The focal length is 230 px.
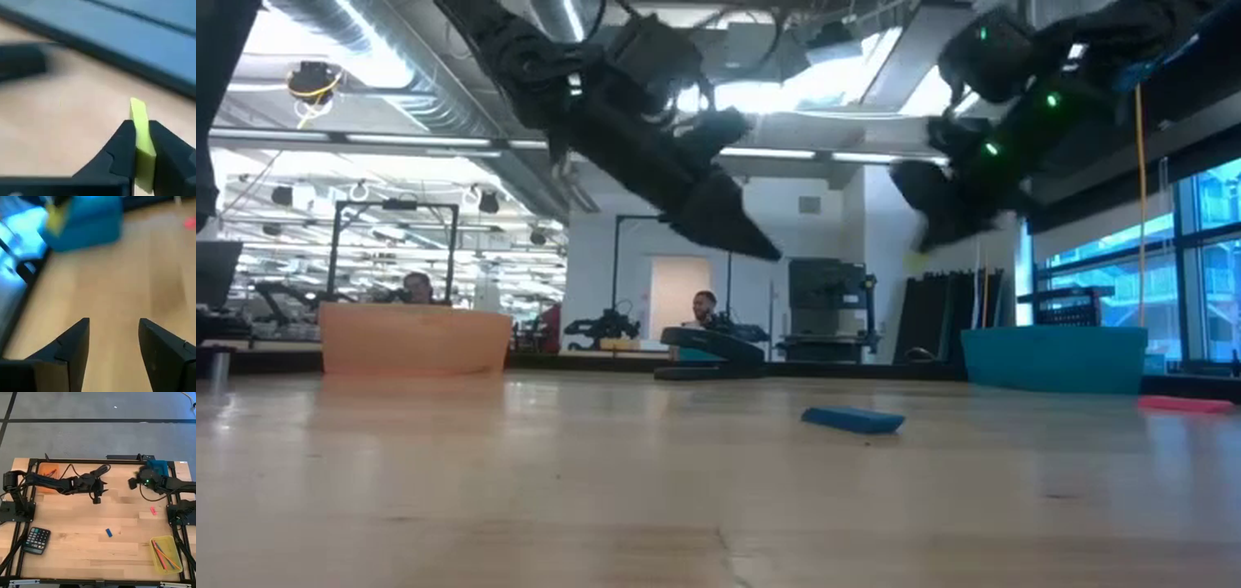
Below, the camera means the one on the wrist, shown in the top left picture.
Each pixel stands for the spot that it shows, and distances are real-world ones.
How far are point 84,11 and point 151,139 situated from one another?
1.579 meters

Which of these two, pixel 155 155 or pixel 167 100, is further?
pixel 167 100

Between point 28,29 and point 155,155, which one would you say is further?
point 28,29

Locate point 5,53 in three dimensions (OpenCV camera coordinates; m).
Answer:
(-0.124, -0.060, 0.315)

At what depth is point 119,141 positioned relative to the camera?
8.6cm

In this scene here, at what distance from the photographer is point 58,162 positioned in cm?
26.4

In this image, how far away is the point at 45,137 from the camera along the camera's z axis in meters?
0.285

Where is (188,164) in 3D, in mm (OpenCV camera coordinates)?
(28, 20, 66)

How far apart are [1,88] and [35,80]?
1.97 inches

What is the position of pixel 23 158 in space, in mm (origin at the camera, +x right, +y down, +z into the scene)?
(-86, 71, 272)

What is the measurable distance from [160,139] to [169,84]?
0.750 ft

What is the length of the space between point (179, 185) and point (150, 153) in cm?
2.4

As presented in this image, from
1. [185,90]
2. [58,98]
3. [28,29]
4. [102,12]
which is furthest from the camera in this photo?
[102,12]

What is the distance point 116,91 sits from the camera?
1.039 feet

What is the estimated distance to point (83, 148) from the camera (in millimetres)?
271

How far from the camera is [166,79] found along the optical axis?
30.2 centimetres

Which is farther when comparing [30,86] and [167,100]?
[30,86]

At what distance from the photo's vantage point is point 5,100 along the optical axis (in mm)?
328

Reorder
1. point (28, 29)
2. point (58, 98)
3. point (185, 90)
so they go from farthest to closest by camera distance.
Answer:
point (28, 29) > point (58, 98) > point (185, 90)

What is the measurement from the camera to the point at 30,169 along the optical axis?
26.3cm

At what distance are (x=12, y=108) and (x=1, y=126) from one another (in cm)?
2.9

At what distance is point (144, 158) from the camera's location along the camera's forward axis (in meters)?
0.084

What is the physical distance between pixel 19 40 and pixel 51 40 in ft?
0.184
